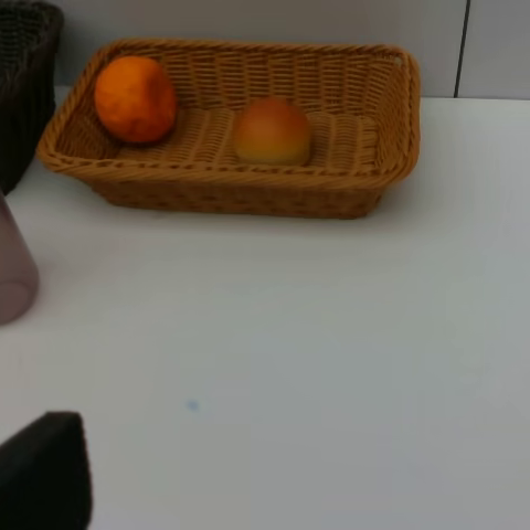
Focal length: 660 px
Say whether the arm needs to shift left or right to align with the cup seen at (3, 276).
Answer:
Left.
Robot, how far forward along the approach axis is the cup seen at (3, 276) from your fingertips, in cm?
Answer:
32.3 centimeters.
